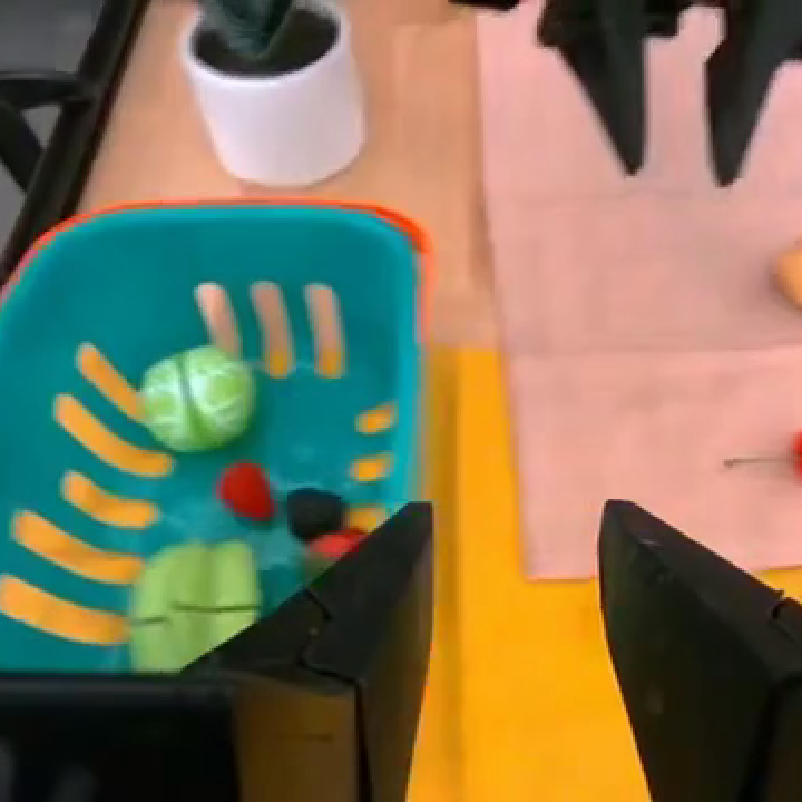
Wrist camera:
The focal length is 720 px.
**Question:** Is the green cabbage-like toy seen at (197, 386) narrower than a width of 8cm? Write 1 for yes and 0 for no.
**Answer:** 1

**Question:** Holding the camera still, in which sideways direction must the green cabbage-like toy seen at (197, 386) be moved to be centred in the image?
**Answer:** right

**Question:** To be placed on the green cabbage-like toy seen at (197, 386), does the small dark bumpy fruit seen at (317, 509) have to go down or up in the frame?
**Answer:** up

